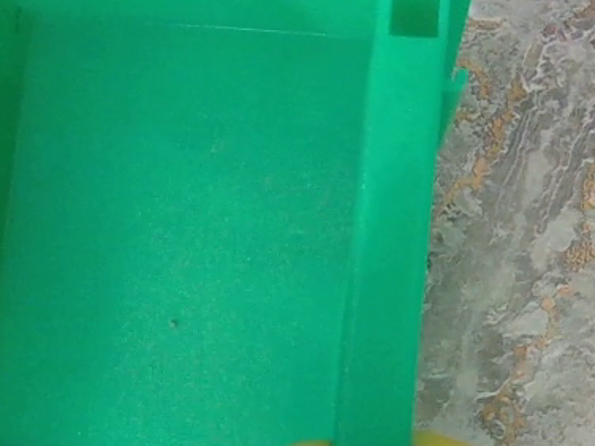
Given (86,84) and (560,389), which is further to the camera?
(86,84)

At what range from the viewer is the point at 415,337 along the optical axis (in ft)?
0.248

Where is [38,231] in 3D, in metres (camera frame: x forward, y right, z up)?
(0.171, -0.068, -0.002)

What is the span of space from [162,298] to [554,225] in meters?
0.102

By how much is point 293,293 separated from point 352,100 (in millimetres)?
52

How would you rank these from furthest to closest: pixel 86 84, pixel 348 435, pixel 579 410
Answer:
pixel 86 84
pixel 579 410
pixel 348 435

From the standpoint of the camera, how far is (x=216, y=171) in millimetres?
164

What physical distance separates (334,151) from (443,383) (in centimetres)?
6.6

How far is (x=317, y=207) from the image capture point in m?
0.159

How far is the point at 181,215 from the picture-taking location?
6.48 inches

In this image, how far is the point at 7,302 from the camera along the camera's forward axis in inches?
6.73

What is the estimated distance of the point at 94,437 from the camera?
16.5 cm

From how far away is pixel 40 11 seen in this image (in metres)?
0.172

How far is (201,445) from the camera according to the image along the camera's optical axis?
0.524ft

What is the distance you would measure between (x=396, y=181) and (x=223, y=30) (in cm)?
10.5

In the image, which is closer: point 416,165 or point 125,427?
point 416,165

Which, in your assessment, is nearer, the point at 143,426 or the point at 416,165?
the point at 416,165

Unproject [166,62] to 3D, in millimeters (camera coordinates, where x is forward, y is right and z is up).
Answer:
(168, -34, 42)

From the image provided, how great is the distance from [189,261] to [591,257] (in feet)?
0.337

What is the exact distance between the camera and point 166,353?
0.534 ft

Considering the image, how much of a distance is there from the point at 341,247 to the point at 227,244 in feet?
0.097

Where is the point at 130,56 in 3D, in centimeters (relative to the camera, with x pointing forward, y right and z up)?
(17.0, -4.4, 4.4)

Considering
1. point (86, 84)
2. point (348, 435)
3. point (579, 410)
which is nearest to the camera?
point (348, 435)
